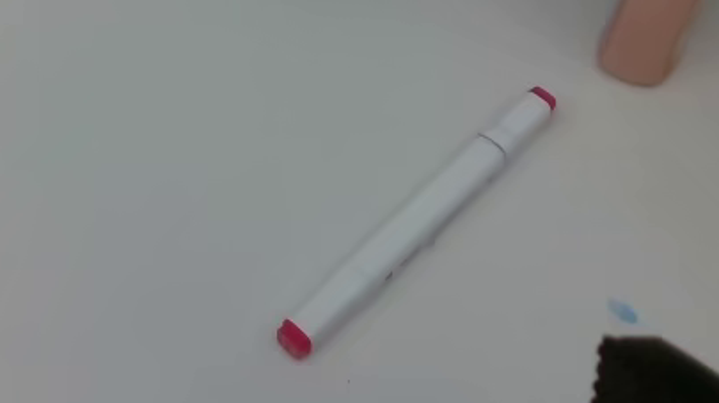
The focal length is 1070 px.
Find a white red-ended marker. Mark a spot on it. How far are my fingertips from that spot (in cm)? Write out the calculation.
Where the fingertips would meet: pixel (247, 379), depth ~ 12.4 cm
White red-ended marker: pixel (418, 222), depth ~ 38.3 cm
Forward = object depth - fingertip depth = 38.3 - 12.4 = 25.9 cm
Right of the fingertips ~ 6.8 cm
Down from the fingertips ~ 0.8 cm
Total distance = sqrt(forward**2 + right**2 + down**2) = sqrt(25.9**2 + 6.8**2 + 0.8**2) = 26.8 cm
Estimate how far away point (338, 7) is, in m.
0.465
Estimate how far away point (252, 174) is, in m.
0.412
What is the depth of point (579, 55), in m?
0.442
